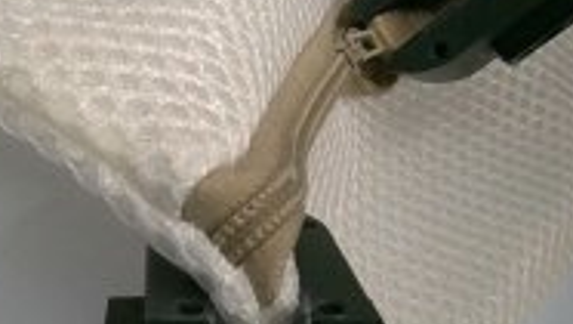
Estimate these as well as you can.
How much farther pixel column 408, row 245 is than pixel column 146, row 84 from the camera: 43 millimetres.
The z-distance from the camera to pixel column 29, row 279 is 107 millimetres.
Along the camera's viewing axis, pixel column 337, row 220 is 123 millimetres out.
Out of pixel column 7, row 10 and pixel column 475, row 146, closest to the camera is pixel column 7, row 10.
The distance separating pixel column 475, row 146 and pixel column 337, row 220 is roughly 53 millimetres.
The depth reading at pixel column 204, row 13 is 105 millimetres.
